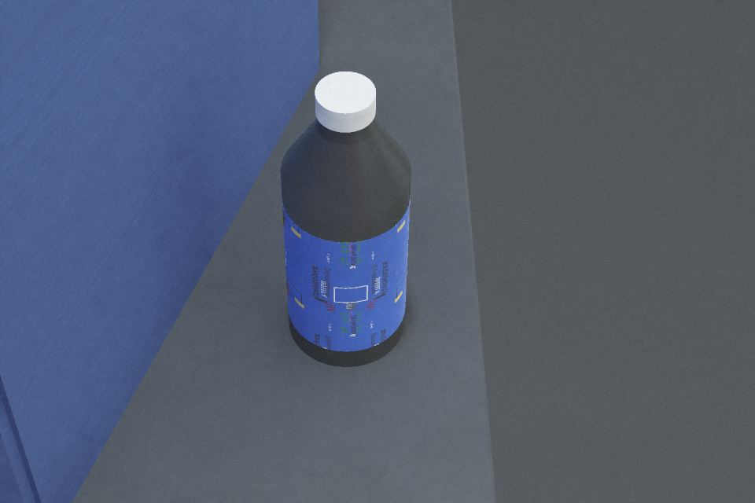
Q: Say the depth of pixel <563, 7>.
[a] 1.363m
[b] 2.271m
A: b
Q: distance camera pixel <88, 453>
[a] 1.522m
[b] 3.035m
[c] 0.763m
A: c
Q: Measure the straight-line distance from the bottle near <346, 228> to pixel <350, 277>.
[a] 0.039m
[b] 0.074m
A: a
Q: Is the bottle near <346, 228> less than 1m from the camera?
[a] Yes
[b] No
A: a
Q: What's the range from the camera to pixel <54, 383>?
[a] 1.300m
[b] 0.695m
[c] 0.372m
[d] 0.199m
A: b
